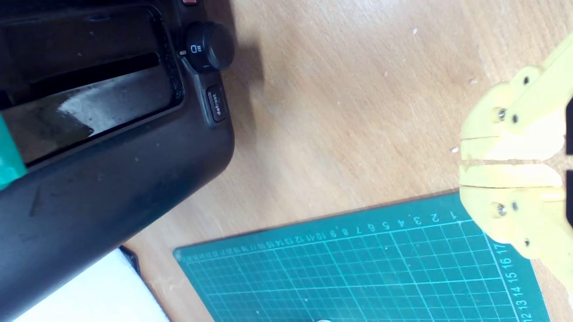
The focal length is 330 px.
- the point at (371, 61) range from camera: 10.3 inches
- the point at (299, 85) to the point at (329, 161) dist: 3.0 inches
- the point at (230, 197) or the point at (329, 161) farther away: The point at (230, 197)
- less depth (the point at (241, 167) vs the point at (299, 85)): The point at (299, 85)
